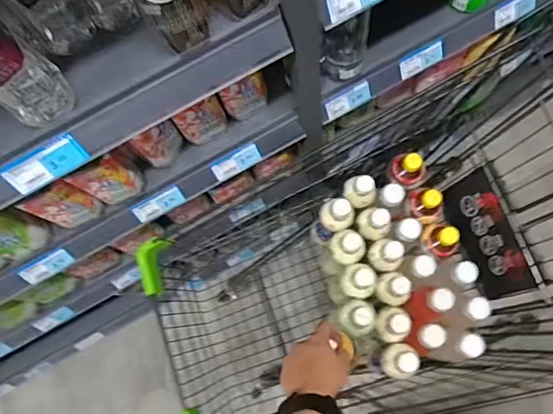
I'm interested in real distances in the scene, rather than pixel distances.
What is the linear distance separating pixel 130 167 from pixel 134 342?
0.86 metres

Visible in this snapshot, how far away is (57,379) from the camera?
147.4 centimetres

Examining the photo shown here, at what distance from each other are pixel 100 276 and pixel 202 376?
0.36 metres

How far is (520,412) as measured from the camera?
1.31m

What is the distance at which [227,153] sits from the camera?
761 millimetres

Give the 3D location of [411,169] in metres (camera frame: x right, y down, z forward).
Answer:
(0.253, -0.068, 0.867)

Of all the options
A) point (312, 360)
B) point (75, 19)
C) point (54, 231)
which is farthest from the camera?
point (54, 231)

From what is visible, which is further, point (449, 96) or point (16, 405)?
point (16, 405)

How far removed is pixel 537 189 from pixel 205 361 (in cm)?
64.2

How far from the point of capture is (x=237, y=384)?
93.9 cm

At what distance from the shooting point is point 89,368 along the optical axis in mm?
1515

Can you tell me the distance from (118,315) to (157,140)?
87.3 centimetres

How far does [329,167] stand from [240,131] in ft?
1.07

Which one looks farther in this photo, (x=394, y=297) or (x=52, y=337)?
(x=52, y=337)

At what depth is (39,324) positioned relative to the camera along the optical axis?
3.373 ft

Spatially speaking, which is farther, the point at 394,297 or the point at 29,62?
the point at 394,297

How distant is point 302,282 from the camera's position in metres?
1.03

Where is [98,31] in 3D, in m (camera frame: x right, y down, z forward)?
(-0.187, -0.186, 0.513)

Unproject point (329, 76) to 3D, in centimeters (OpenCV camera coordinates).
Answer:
(8.7, -20.8, 75.5)

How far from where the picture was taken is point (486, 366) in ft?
2.64

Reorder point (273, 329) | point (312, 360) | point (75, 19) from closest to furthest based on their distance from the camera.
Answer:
point (75, 19) < point (312, 360) < point (273, 329)

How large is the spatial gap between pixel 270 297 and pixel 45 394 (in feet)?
3.08

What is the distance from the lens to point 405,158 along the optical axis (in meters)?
0.88
